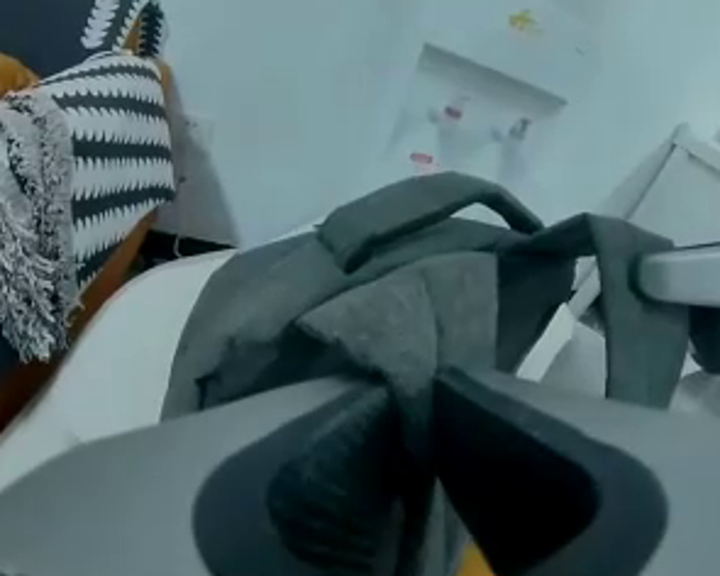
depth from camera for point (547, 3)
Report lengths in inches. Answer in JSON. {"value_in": 12.8}
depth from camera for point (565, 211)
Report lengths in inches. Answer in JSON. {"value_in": 39.0}
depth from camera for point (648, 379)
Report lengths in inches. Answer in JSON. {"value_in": 6.2}
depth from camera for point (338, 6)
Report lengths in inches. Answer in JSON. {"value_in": 21.8}
